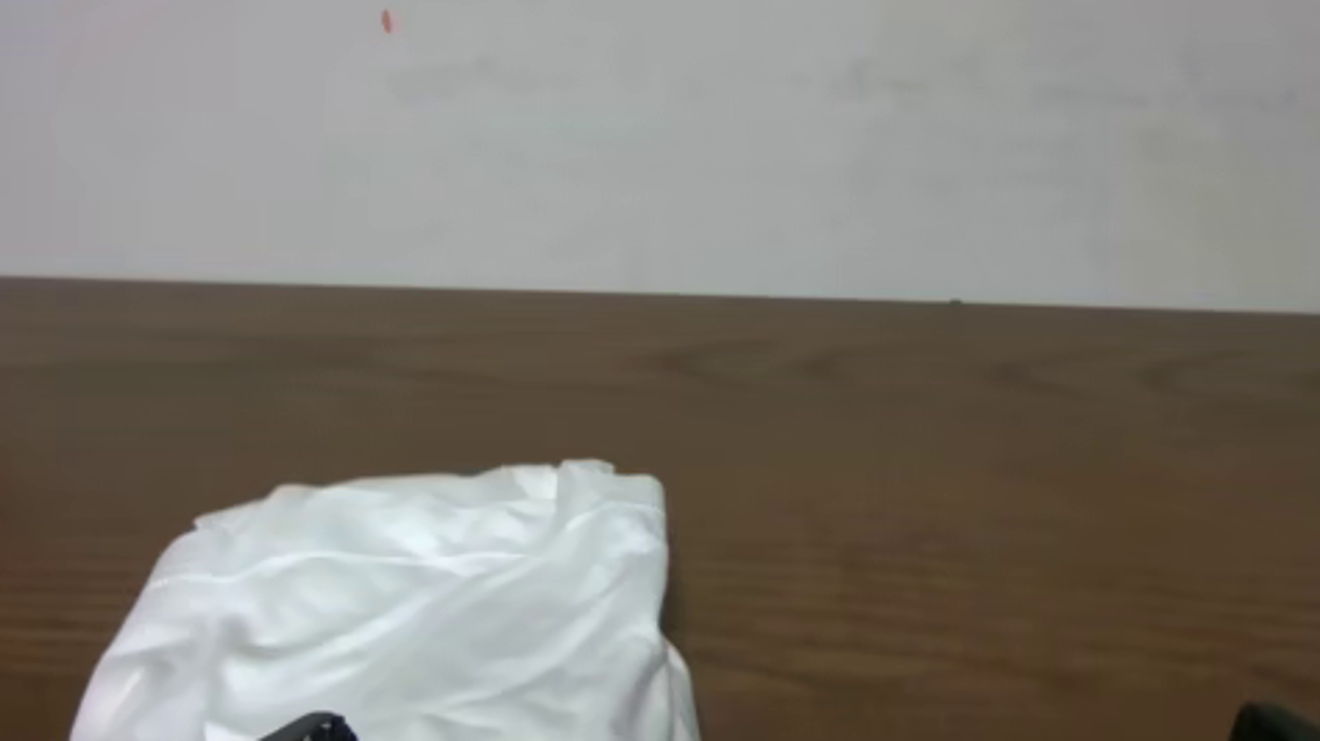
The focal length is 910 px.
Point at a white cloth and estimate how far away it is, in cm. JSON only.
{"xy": [430, 605], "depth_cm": 28.2}
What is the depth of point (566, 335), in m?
0.554
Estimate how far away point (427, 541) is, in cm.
31.6
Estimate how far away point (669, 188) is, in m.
0.582
